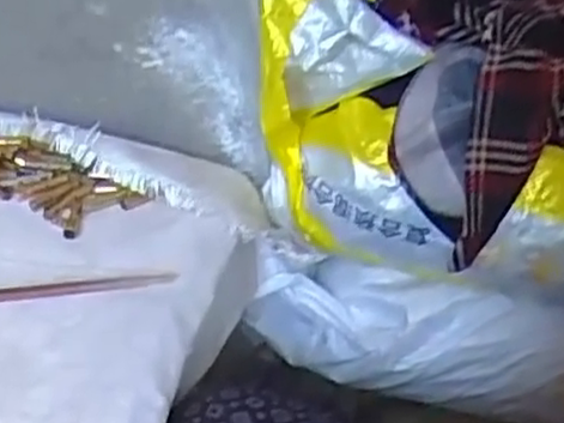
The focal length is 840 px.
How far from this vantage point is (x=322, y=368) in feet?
2.321

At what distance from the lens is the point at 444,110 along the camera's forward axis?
542 mm

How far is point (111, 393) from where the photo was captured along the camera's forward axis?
1.539 feet

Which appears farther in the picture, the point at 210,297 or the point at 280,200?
the point at 280,200

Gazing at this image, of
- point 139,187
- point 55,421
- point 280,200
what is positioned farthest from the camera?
point 280,200

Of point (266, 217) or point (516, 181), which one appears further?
point (266, 217)

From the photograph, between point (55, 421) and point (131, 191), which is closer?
point (55, 421)

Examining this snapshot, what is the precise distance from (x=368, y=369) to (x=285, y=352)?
7.5cm

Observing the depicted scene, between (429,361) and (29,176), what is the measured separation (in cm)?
33.6

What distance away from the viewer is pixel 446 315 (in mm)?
656

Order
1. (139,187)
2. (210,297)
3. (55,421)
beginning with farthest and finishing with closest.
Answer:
(139,187)
(210,297)
(55,421)

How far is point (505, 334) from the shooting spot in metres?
0.653

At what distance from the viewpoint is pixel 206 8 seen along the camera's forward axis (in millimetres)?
575

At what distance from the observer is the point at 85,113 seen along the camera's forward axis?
633mm

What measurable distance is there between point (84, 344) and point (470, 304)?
0.997ft

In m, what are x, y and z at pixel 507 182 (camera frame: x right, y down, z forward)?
(0.148, -0.019, 0.553)

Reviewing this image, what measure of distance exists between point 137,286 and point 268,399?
0.111m

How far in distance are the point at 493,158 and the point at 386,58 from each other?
97 millimetres

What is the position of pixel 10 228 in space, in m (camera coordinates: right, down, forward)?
(-0.188, 0.012, 0.584)

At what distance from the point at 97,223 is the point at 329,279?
20.8 centimetres

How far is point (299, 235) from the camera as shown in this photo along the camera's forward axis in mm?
684

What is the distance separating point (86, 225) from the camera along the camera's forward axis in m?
0.586

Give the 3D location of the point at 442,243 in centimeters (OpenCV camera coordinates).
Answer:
(11.4, 2.3, 60.0)
